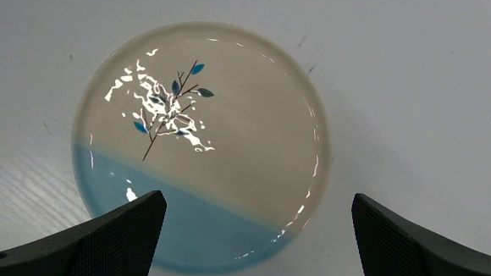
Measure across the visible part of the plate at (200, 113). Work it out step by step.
Physical span ~ 21.3 cm
Edge pixels: (100, 66), (305, 223)
Span in the image = sqrt((305 - 100)**2 + (223 - 66)**2) = 258 px
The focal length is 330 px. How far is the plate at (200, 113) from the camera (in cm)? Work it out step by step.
Distance = focal length * physical span / span in the image = 330 * 21.3 / 258 = 27.2 cm
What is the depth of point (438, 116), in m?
0.343
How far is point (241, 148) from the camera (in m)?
0.284
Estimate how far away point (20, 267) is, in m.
0.065
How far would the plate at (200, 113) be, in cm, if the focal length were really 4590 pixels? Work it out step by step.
Distance = focal length * physical span / span in the image = 4590 * 21.3 / 258 = 378.9 cm
